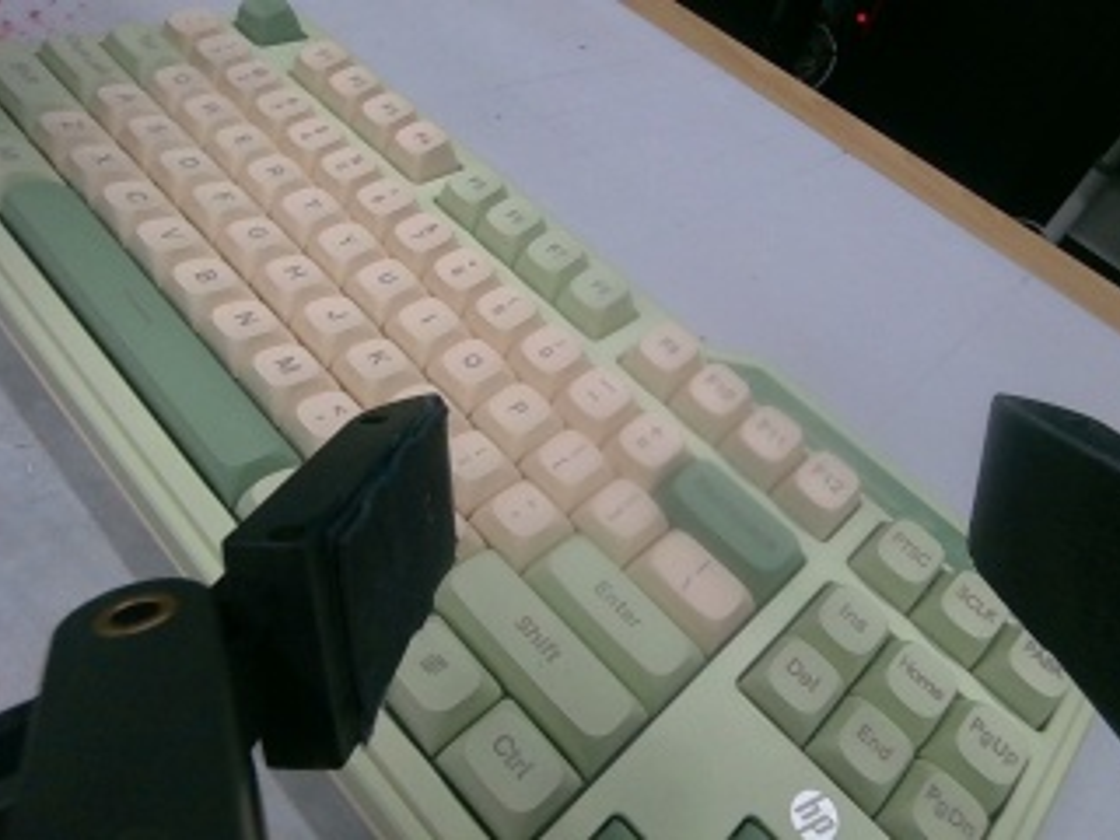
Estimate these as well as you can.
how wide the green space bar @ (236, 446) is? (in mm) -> 17 millimetres
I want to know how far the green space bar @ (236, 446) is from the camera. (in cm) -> 16.7 centimetres
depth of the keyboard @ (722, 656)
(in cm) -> 17.0 centimetres
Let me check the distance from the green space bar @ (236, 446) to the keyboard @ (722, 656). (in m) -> 0.117 metres
